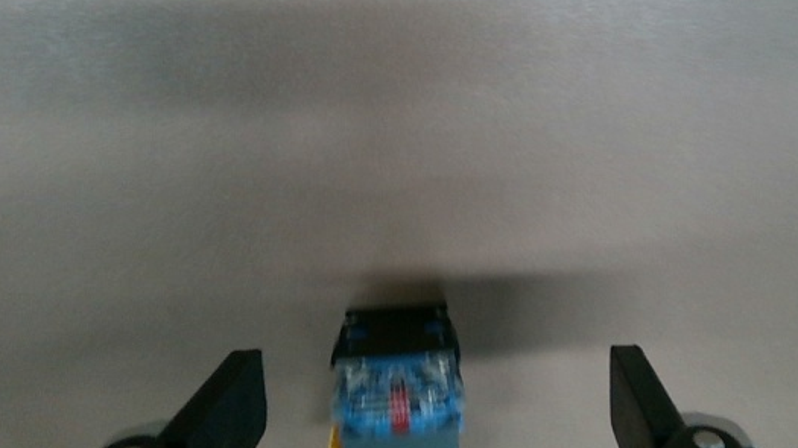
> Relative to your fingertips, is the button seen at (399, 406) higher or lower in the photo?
lower
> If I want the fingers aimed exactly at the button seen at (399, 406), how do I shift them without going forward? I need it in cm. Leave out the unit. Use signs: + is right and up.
(-0.9, -0.5)
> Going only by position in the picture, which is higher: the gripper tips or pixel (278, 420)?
the gripper tips
